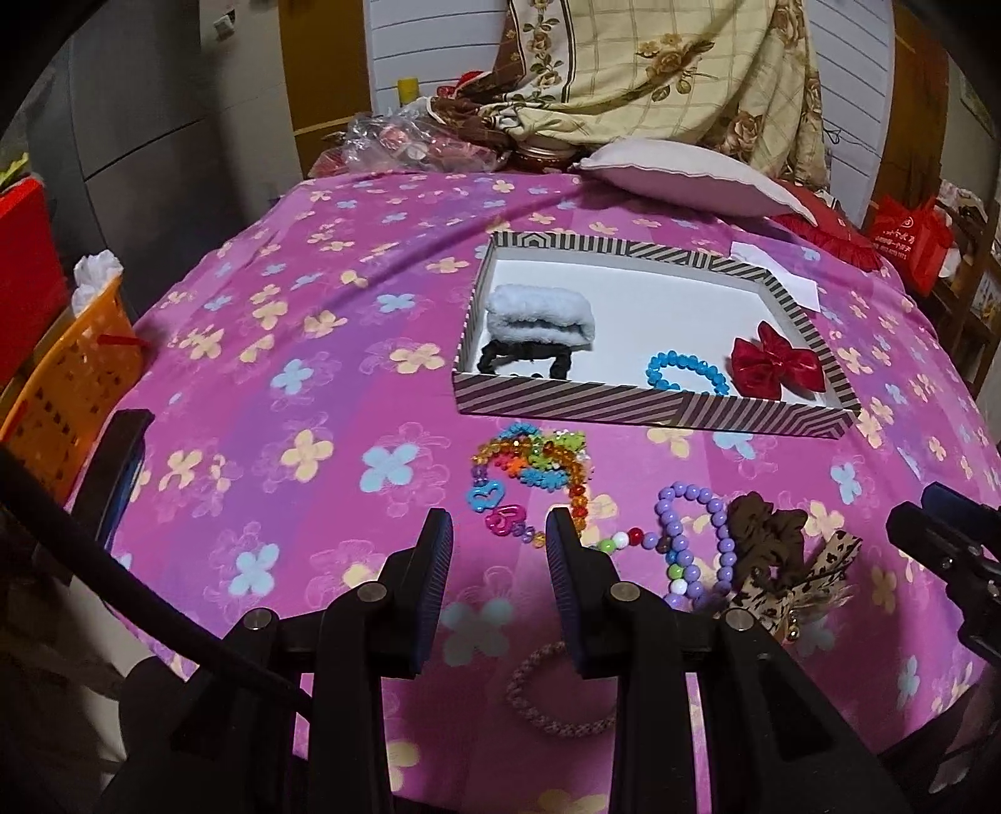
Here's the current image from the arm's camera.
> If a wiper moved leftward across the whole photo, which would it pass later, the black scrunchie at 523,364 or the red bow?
The black scrunchie.
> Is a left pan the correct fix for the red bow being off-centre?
No.
